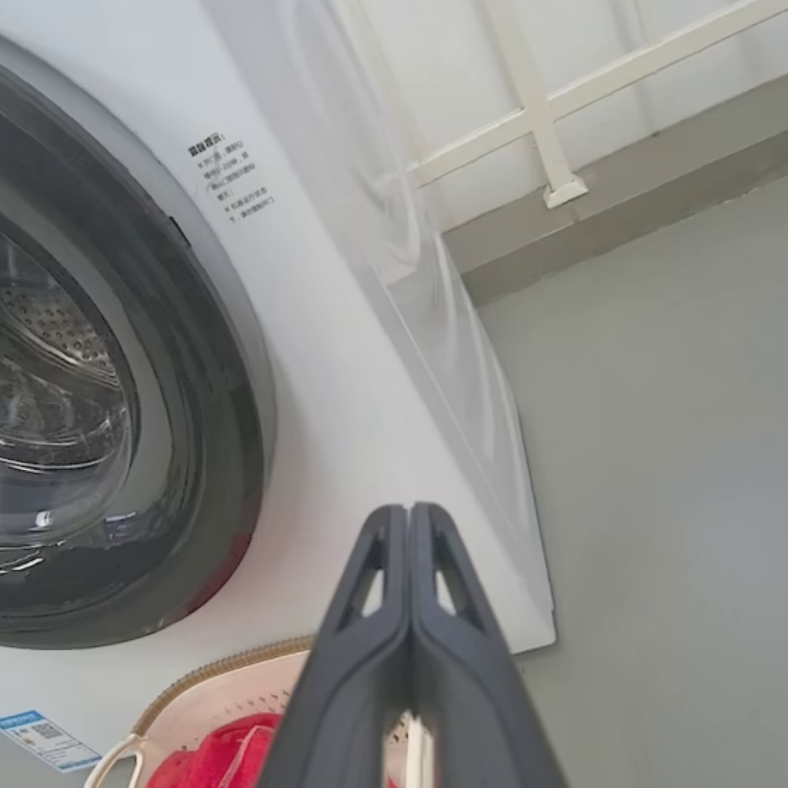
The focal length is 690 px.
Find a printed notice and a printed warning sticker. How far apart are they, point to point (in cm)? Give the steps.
Printed notice: at (221, 155), depth ≈ 36.1 cm
Printed warning sticker: at (27, 728), depth ≈ 68.3 cm
Gap across the image ≈ 52.8 cm
Depth gap = 68.3 - 36.1 = 32.2 cm
Straight-line distance = sqrt(gap across the image^2 + depth gap^2) = sqrt(52.8^2 + 32.2^2) = 61.8 cm
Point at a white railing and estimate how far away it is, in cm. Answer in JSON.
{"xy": [708, 28], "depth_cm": 99.7}
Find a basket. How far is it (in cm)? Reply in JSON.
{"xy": [239, 685], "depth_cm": 57.9}
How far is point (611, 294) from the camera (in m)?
1.035
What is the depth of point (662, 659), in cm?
54.1
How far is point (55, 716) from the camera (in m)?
0.667
